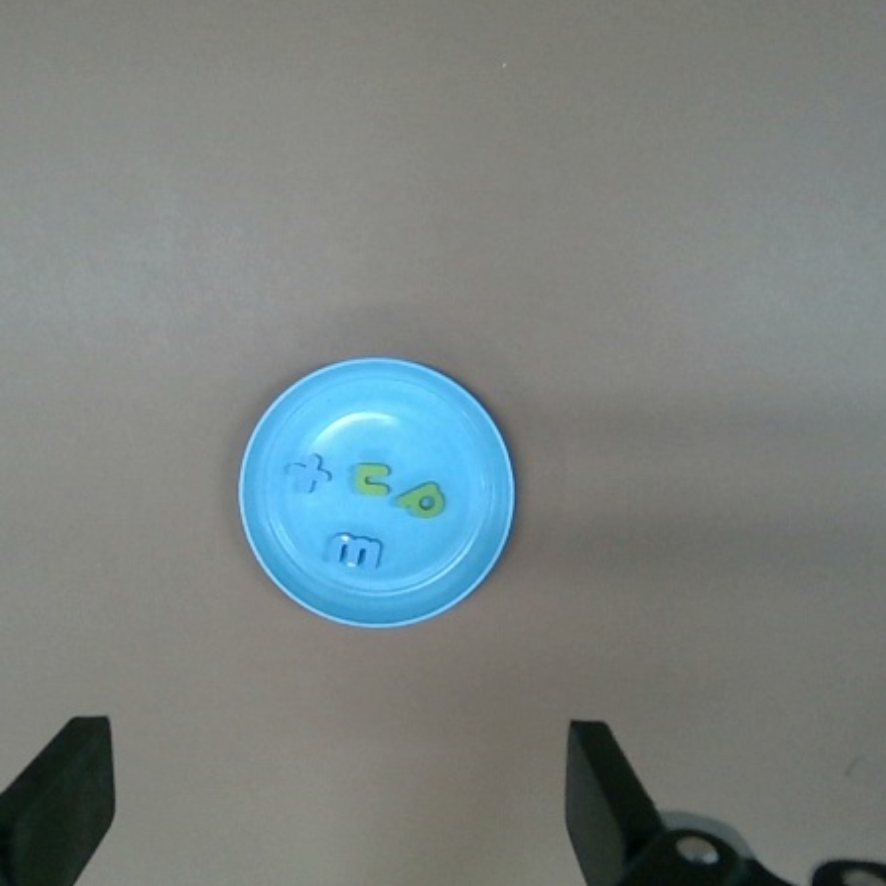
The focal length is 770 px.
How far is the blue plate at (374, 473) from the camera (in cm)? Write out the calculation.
Actual span ~ 19.9 cm
Opposite edges: (316, 371), (437, 613)
Span in the image = sqrt((437 - 316)**2 + (613 - 371)**2) = 271 px
Distance = focal length * actual span / span in the image = 770 * 19.9 / 271 = 56.5 cm
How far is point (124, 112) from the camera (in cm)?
54.2
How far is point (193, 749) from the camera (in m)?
0.626
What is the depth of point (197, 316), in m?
0.567
